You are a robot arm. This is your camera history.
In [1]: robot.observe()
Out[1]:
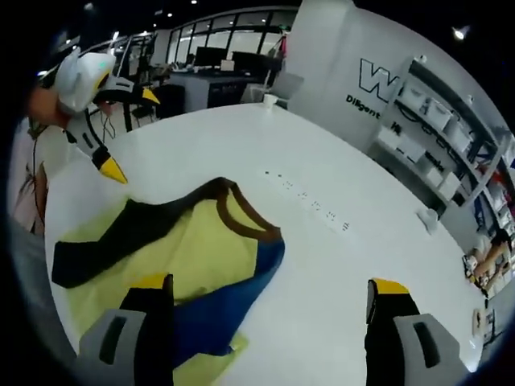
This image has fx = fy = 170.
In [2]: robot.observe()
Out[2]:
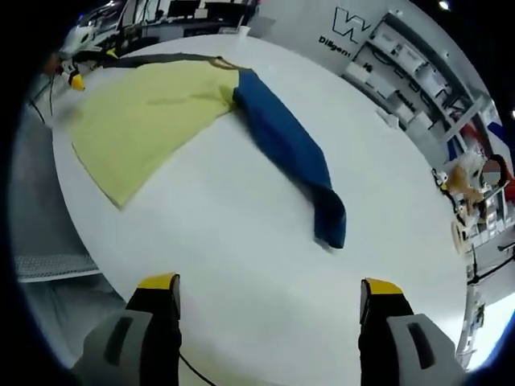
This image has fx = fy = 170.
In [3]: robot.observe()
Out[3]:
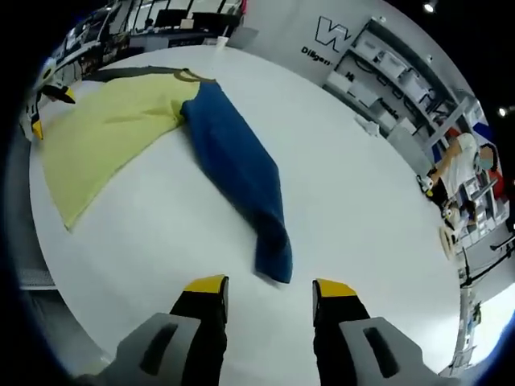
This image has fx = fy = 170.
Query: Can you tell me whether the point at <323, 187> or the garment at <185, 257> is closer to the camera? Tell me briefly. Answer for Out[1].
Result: The closer one is the garment at <185, 257>.
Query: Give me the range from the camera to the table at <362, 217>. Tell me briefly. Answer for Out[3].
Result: About 26.9 cm from the camera.
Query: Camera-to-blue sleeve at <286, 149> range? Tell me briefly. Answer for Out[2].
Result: Roughly 22.6 cm from the viewpoint.
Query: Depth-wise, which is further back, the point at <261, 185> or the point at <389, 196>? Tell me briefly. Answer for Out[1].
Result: The point at <389, 196> is the farther one.
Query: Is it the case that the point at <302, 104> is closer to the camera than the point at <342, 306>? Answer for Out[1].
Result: no
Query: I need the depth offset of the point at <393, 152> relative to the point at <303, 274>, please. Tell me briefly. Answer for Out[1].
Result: About 117.1 cm further away.
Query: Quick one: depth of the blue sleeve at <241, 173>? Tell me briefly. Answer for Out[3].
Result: I'd say 20.2 cm.
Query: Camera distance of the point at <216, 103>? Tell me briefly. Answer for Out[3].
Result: That's 28.0 cm.
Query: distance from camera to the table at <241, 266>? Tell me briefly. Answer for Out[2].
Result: Its depth is about 14.9 cm.
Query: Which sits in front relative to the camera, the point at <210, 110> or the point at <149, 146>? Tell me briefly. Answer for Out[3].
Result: The point at <149, 146>, by the look of it.
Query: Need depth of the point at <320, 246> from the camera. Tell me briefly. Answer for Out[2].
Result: Looks like 18.6 cm.
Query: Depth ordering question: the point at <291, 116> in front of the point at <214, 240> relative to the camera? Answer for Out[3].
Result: no
